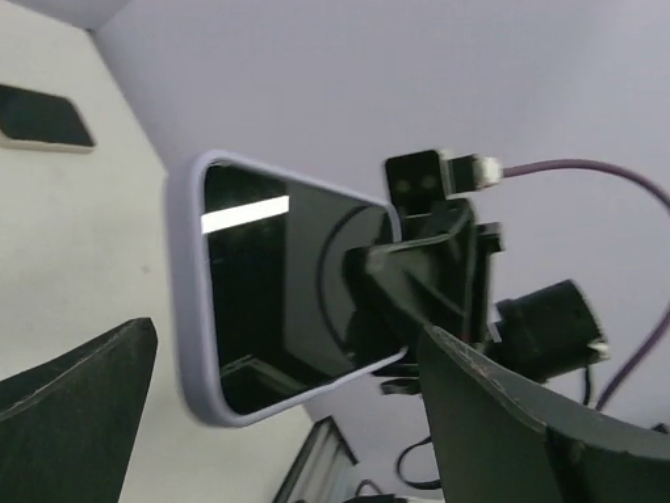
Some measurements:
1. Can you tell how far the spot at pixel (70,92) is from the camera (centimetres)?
64.9 centimetres
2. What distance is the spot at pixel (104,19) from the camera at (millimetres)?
799 millimetres
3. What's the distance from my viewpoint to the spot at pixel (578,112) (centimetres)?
73.7 centimetres
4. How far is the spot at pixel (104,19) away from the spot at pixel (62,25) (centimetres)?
9.5 centimetres
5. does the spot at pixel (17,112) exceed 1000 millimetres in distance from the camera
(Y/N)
N
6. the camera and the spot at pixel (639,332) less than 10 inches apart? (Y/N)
N
